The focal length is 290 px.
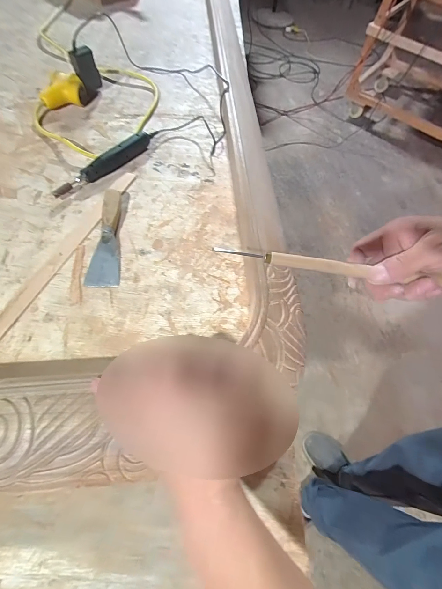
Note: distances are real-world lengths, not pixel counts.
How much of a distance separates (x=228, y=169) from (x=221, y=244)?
6.93 inches

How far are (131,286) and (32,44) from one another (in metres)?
0.802

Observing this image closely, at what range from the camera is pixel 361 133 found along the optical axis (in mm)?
2232

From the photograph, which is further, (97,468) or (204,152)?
(204,152)

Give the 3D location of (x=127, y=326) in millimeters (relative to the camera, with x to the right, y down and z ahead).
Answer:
(-119, 40, 362)

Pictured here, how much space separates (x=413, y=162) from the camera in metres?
2.137

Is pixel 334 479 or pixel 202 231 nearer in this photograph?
pixel 202 231

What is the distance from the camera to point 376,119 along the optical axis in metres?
2.317

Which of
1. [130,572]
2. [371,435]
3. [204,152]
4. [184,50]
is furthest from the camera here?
[371,435]

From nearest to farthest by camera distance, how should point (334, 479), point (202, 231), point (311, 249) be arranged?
1. point (202, 231)
2. point (334, 479)
3. point (311, 249)

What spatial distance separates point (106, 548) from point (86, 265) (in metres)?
0.318

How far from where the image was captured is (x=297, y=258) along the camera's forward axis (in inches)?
11.14

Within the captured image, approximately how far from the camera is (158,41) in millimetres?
775

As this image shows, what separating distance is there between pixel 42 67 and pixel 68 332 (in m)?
0.718

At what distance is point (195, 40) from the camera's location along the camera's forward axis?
0.809 metres

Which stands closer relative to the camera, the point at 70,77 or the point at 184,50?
the point at 70,77

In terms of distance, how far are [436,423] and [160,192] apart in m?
1.406

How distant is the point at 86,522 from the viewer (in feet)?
0.874

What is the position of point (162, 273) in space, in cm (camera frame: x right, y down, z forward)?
(-8.3, -3.0, 40.3)

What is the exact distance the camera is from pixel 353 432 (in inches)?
44.14

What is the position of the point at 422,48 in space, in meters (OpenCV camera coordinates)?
(1.213, -1.481, 1.730)

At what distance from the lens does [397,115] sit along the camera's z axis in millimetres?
2161

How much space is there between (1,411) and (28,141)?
504mm
